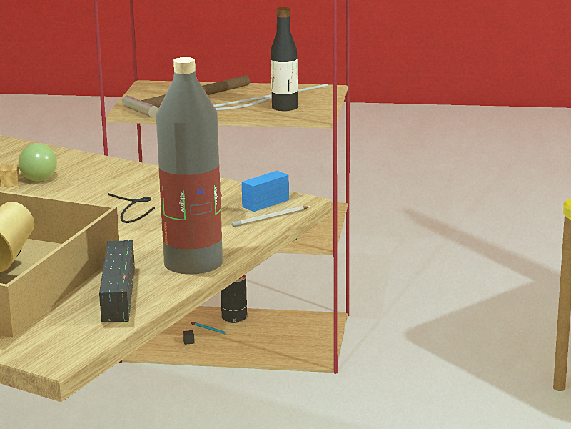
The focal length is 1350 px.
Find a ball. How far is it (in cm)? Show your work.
Pixel: (37, 161)
Edges: (24, 148), (51, 176)
Span in pixels = √((51 - 24)² + (176 - 148)²) = 39 px
True span ≈ 6.6 cm
Distance from the camera = focal length · true span / span in pixels = 1350 · 6.6 / 39 = 228.5 cm
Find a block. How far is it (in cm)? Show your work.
Pixel: (265, 191)
Edges: (242, 198), (288, 183)
Span in pixels = √((288 - 242)² + (198 - 183)²) = 48 px
True span ≈ 8.3 cm
Distance from the camera = focal length · true span / span in pixels = 1350 · 8.3 / 48 = 233.4 cm
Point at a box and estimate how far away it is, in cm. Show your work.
Pixel: (117, 282)
Edges: (101, 279), (133, 283)
Span in pixels = √((133 - 101)² + (283 - 279)²) = 32 px
True span ≈ 4.7 cm
Distance from the camera = focal length · true span / span in pixels = 1350 · 4.7 / 32 = 198.3 cm
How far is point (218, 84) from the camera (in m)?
3.214
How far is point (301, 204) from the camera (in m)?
2.226
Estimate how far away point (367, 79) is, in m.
5.181
